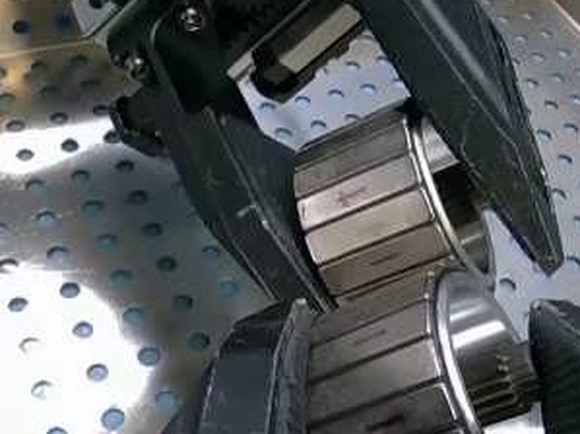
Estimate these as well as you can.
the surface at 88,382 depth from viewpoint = 20 cm.
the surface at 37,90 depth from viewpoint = 27 cm.
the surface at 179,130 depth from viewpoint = 14 cm.
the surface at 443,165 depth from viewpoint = 12 cm.
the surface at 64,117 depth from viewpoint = 26 cm.
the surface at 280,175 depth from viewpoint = 14 cm.
